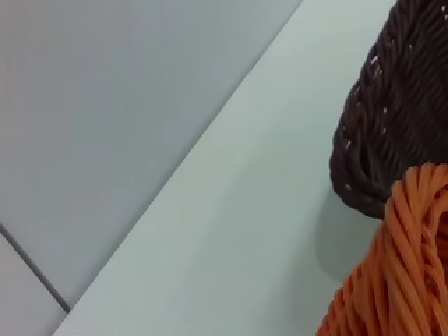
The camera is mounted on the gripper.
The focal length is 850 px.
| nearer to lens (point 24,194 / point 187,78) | Point 24,194 |
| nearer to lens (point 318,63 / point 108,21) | Point 108,21 |
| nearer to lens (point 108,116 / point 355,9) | Point 108,116 |
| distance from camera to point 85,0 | 19 in |
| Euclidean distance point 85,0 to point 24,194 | 5 in |
